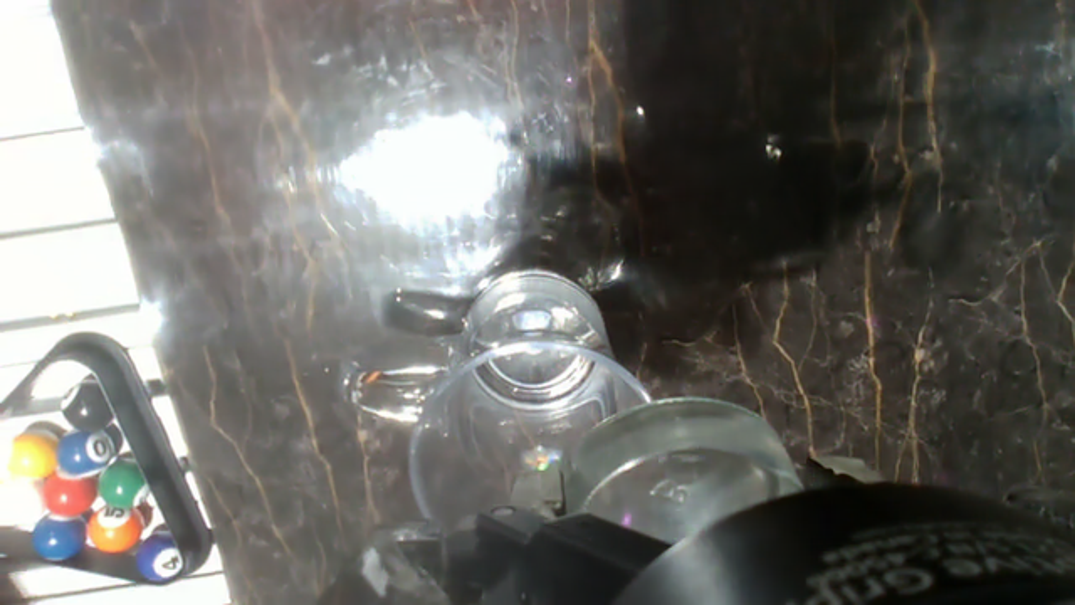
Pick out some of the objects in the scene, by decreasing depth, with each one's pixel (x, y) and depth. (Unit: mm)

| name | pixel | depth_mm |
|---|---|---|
| billiard ball | [22, 503] | 404 |
| billiard ball | [158, 558] | 402 |
| billiard ball | [54, 538] | 395 |
| billiard ball | [111, 530] | 395 |
| billiard ball | [121, 484] | 391 |
| billiard ball | [62, 496] | 389 |
| billiard ball | [81, 452] | 384 |
| billiard ball | [32, 454] | 383 |
| billiard ball | [84, 407] | 382 |
| clear glass mug | [536, 305] | 344 |

